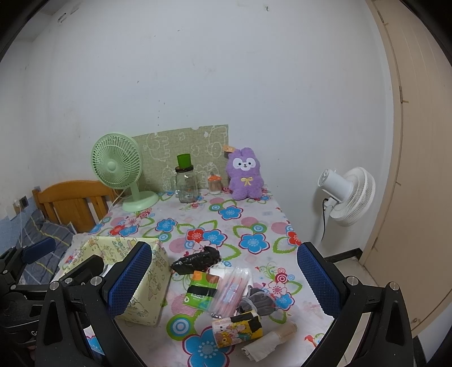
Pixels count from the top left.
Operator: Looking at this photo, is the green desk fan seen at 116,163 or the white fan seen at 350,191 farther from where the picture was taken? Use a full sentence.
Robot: Seen from the camera, of the green desk fan seen at 116,163 and the white fan seen at 350,191 the further one is the white fan.
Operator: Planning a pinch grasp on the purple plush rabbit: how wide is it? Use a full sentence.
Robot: The real width of the purple plush rabbit is roughly 0.123 metres.
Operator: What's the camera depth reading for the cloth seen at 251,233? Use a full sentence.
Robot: The cloth seen at 251,233 has a depth from the camera of 0.481 metres.
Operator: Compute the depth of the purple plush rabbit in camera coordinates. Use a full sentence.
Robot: The scene depth at the purple plush rabbit is 0.680 metres.
